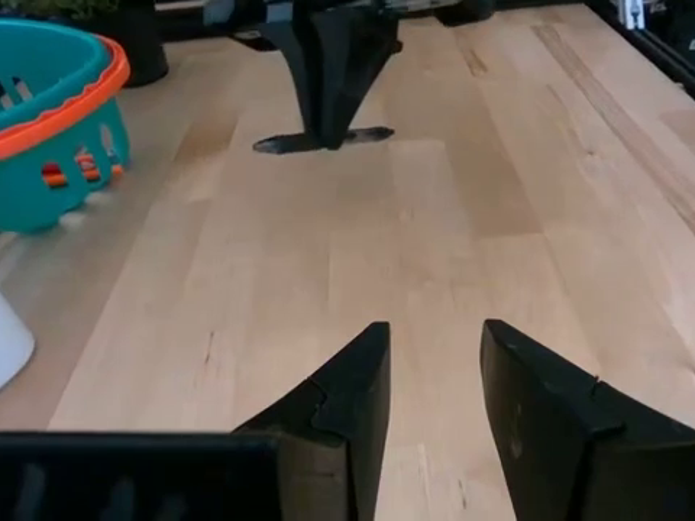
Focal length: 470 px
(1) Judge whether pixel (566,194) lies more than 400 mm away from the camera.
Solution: no
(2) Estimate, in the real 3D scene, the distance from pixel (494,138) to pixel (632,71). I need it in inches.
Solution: 7.6 in
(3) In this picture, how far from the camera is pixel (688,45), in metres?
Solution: 0.627 m
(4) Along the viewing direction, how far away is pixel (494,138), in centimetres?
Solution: 38.9 cm
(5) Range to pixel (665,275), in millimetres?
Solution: 260 mm
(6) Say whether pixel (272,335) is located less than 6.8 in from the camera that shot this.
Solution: no
